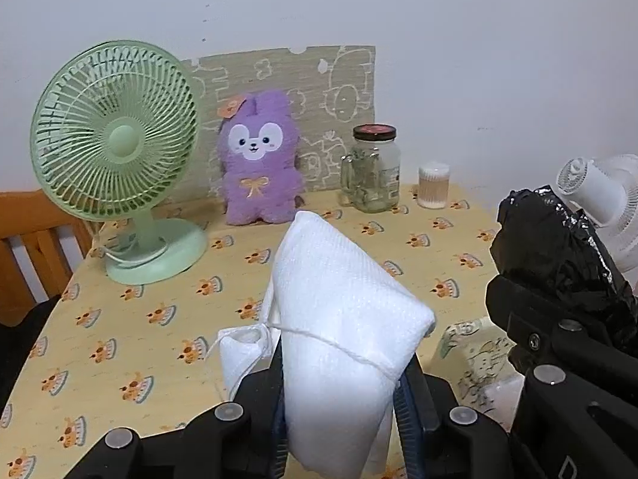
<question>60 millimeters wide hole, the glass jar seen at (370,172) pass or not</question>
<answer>No.</answer>
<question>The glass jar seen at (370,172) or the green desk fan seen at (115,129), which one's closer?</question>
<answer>The green desk fan, I think.</answer>
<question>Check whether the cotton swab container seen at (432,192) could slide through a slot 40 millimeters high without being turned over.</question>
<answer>No.</answer>
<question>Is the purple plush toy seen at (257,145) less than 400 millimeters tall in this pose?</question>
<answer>Yes.</answer>
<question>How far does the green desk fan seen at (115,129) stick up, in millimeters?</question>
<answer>Its top is 303 millimeters up.</answer>
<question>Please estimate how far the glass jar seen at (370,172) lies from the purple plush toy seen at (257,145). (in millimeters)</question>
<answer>Roughly 190 millimeters.</answer>
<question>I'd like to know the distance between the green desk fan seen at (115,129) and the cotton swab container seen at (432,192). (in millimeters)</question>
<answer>Looks like 509 millimeters.</answer>
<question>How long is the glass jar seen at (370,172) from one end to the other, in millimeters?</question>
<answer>It comes to about 151 millimeters.</answer>
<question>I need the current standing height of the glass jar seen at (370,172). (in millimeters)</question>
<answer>Its top is 135 millimeters up.</answer>
